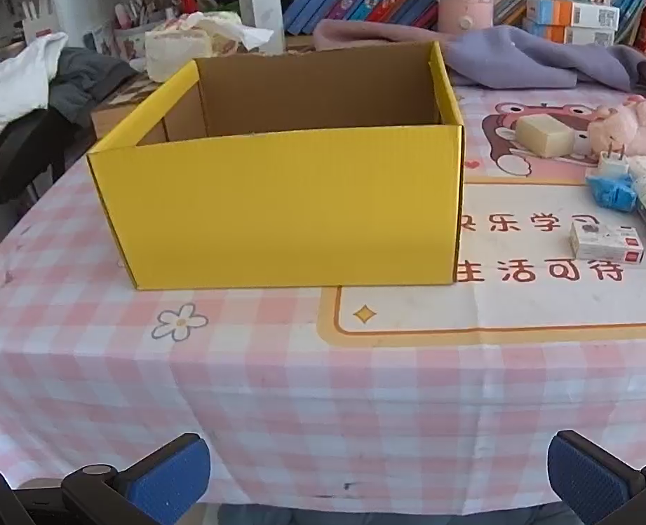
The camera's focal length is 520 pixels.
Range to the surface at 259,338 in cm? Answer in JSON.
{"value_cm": 33.0}
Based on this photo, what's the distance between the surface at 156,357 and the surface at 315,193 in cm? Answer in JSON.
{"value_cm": 14.7}
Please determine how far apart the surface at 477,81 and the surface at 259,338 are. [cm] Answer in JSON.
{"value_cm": 50.2}
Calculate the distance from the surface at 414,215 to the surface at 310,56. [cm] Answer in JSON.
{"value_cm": 23.1}
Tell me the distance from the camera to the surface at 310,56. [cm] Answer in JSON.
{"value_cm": 46.5}
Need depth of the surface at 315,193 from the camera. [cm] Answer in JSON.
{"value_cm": 31.6}
